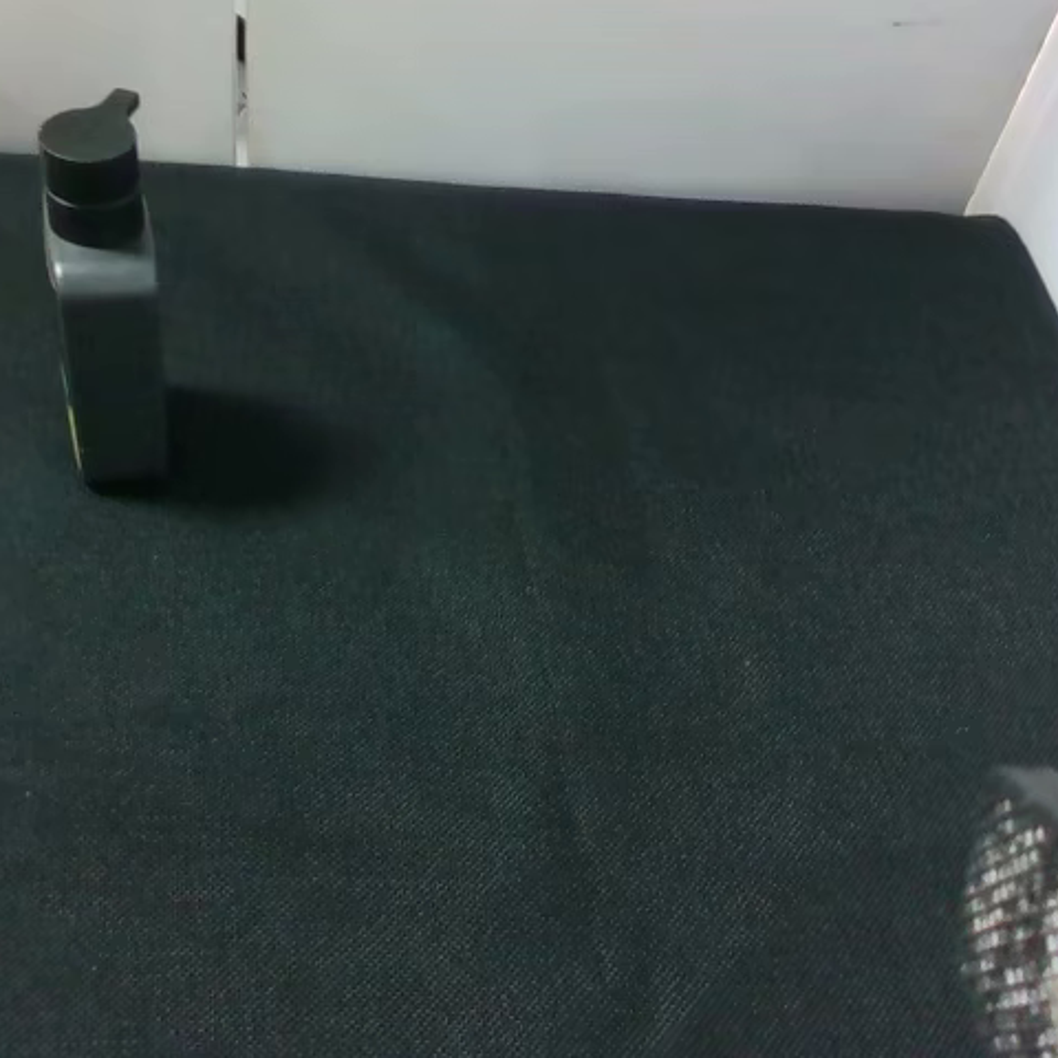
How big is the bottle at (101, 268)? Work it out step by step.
Real span: about 14.0 cm
Endpoints: (84, 108), (124, 482)
Apparent span = sqrt((124 - 84)^2 + (482 - 108)^2) = 376 px
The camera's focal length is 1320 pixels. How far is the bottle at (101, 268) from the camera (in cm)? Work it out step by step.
Distance from the camera = focal length * real span / apparent span = 1320 * 14.0 / 376 = 49.1 cm
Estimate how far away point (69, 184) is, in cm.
43.6
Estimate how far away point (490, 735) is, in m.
0.456
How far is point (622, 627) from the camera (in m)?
0.495
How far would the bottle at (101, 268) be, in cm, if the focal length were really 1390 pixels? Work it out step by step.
Distance from the camera = focal length * real span / apparent span = 1390 * 14.0 / 376 = 51.8 cm
